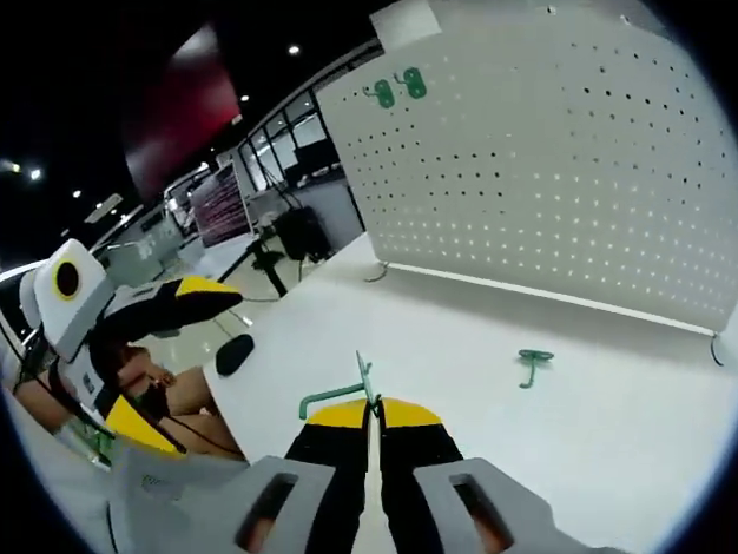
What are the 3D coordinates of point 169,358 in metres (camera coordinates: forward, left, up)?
(2.126, 2.376, -0.946)

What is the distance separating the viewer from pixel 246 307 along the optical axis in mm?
2385

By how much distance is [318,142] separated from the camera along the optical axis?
8.480 feet

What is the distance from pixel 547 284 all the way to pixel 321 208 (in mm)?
2359

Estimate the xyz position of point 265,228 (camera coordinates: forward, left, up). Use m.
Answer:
(4.390, 1.956, 0.934)

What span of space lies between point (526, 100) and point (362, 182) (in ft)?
0.989

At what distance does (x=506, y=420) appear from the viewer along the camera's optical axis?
7.61 inches

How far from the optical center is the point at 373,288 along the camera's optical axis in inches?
18.60

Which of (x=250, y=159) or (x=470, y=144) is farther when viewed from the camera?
(x=250, y=159)

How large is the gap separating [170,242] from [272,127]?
3586 millimetres

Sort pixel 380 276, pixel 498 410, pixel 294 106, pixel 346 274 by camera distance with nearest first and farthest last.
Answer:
1. pixel 498 410
2. pixel 380 276
3. pixel 346 274
4. pixel 294 106

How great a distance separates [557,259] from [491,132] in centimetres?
18.3

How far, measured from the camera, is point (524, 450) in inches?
6.21

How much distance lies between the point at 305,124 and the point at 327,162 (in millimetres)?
2328

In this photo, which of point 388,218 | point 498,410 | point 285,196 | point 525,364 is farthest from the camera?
point 285,196

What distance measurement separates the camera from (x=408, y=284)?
443mm

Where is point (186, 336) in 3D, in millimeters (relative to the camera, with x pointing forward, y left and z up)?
(2404, 2246, -713)

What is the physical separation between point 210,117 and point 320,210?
2052 millimetres

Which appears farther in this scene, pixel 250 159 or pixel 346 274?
pixel 250 159

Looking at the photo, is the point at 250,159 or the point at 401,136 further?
the point at 250,159

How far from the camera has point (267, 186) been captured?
5.308 meters

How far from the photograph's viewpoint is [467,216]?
0.325 meters

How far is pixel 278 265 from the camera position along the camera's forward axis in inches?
116.04
